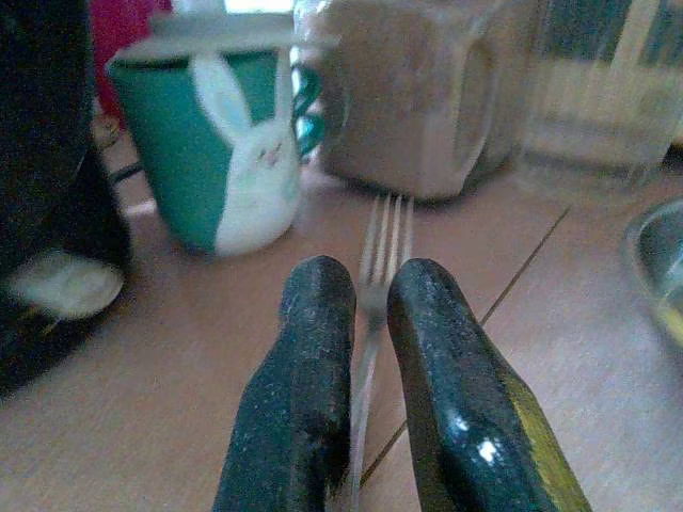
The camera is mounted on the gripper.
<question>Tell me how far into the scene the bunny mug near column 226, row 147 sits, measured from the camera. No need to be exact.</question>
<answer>18 cm.</answer>
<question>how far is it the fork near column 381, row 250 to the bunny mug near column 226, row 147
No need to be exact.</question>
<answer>9 cm.</answer>
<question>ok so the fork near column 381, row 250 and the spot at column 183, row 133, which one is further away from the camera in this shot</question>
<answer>The fork near column 381, row 250.</answer>
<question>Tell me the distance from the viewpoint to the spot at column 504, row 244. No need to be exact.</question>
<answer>22 cm.</answer>
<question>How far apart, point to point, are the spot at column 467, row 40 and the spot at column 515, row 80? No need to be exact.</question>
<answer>4 cm.</answer>
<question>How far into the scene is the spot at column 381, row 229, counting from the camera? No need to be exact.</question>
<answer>24 cm.</answer>
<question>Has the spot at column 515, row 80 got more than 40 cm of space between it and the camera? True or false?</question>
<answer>False.</answer>
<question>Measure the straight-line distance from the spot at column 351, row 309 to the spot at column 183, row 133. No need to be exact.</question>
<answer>13 cm.</answer>
